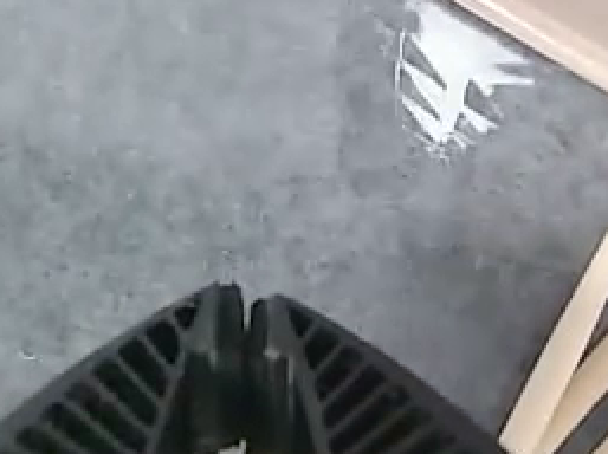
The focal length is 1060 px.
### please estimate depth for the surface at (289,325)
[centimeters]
About 13 centimeters from the camera.

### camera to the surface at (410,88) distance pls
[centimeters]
It's about 19 centimeters away.

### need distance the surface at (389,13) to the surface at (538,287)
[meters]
Around 0.06 meters, point to point.

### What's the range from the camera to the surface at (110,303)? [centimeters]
I'd estimate 19 centimeters.

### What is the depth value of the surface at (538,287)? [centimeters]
Somewhere near 19 centimeters.

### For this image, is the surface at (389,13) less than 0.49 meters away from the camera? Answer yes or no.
Yes.

